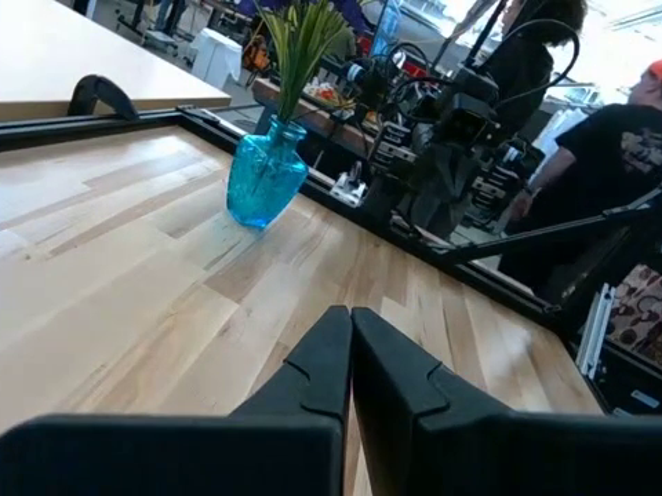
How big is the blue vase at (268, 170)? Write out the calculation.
True size ≈ 12.5 cm
Edges: (249, 225), (285, 124)
Size in pixels = √((285 - 249)² + (225 - 124)²) = 107 px
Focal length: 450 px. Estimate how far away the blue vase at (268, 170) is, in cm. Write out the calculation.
Depth = focal length × true size / size in pixels = 450 × 12.5 / 107 = 52.6 cm
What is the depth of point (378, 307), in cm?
51.4
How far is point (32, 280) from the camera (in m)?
0.307
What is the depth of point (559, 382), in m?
0.572
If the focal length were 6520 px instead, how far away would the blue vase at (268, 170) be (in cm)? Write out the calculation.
Depth = focal length × true size / size in pixels = 6520 × 12.5 / 107 = 761.7 cm
